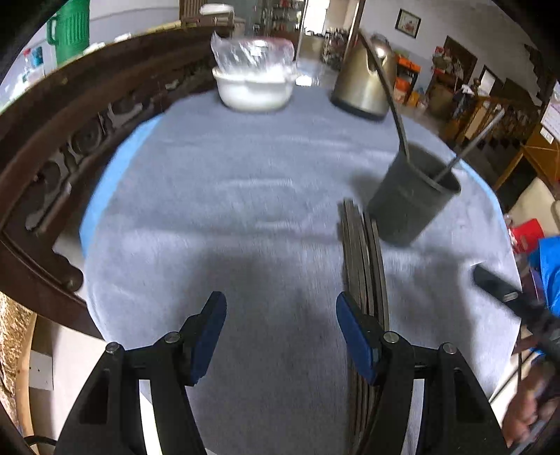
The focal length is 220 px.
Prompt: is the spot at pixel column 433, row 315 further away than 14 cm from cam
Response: Yep.

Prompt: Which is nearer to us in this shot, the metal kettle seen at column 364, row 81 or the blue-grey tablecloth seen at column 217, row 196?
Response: The blue-grey tablecloth.

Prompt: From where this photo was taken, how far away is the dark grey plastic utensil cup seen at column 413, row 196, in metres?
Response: 0.184 m.

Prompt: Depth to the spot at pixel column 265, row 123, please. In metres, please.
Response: 0.361 m.

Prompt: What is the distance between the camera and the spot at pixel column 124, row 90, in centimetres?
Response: 22.9 cm.

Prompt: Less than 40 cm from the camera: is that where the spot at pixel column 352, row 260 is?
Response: Yep.

